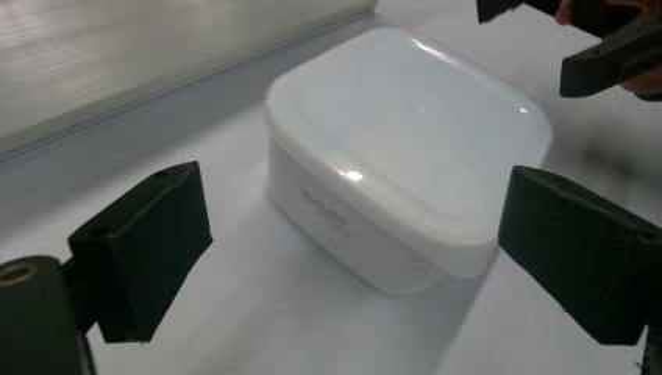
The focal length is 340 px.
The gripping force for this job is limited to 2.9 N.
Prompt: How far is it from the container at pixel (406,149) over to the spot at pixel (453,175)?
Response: approx 0.021 meters

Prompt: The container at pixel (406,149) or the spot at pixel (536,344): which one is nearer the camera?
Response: Closer: the container at pixel (406,149)

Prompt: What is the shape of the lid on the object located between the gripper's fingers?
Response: The lid is a square with rounded corners.

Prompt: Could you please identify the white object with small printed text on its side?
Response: It is a lidded plastic storage container.

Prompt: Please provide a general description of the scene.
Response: A white container with its lid on rests on a pale surface, between two dark gripper fingers. A light-coloured panel or board lies at the upper left, and part of another dark gripper-like device is visible at the upper right.

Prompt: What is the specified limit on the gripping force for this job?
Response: 2.9 N.

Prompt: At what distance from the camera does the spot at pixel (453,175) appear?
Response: 0.135 meters or so.

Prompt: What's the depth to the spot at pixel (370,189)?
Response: Depth: 0.122 meters.

